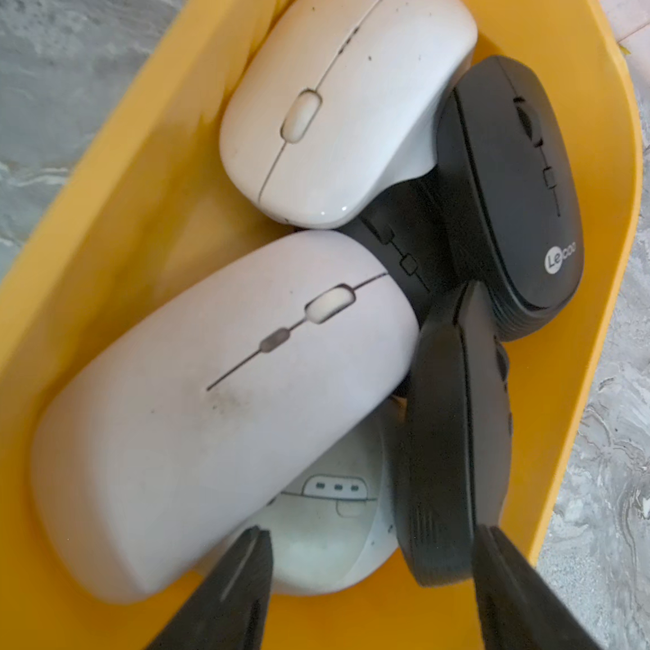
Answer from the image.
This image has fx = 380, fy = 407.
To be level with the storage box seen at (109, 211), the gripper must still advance 0.8 cm.
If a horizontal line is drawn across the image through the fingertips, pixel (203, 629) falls below it.
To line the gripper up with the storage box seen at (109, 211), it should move 4.9 cm to the left and 7.5 cm up.
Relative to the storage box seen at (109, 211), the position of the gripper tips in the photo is lower.
